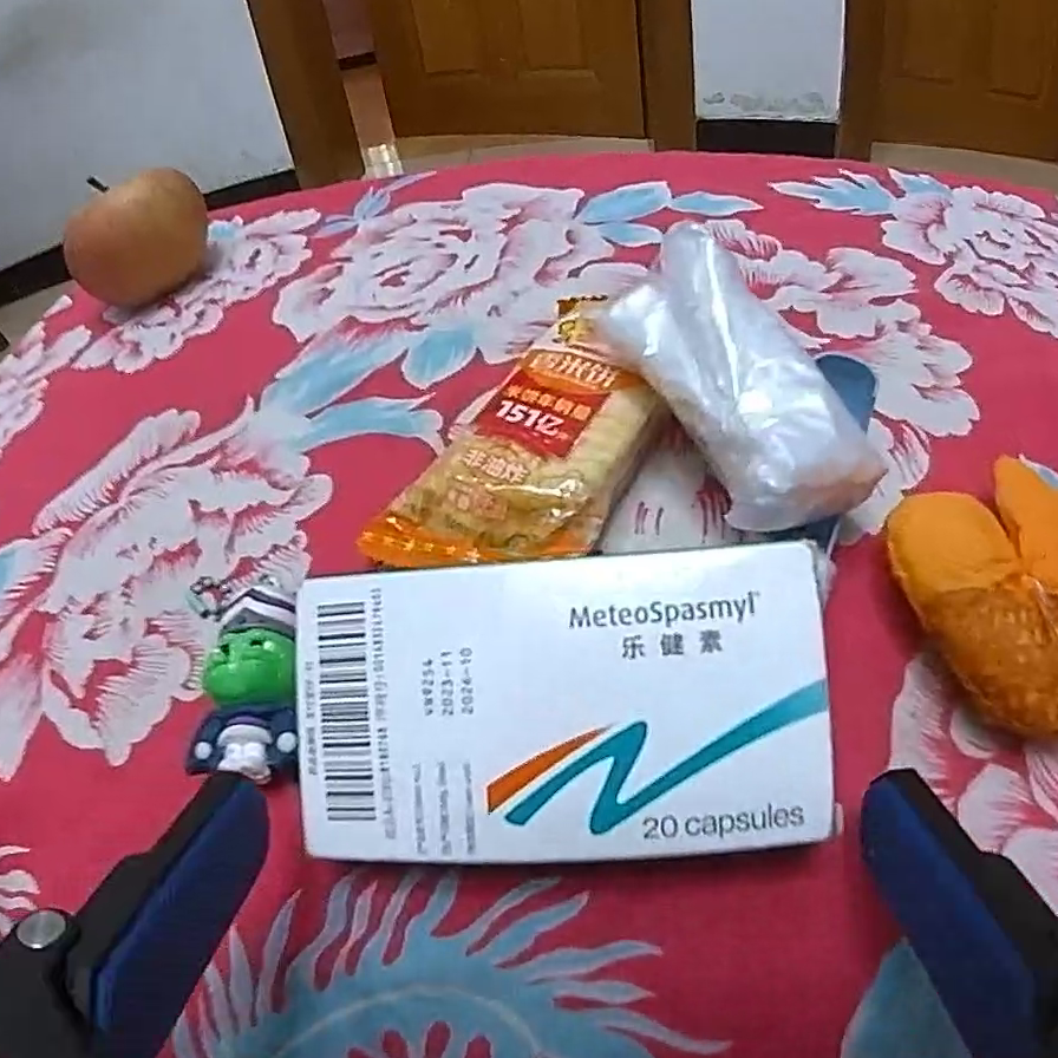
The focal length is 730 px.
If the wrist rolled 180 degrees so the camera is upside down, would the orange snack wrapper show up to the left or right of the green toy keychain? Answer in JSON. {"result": "left"}
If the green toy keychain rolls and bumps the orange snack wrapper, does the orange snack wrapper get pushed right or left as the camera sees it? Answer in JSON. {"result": "right"}
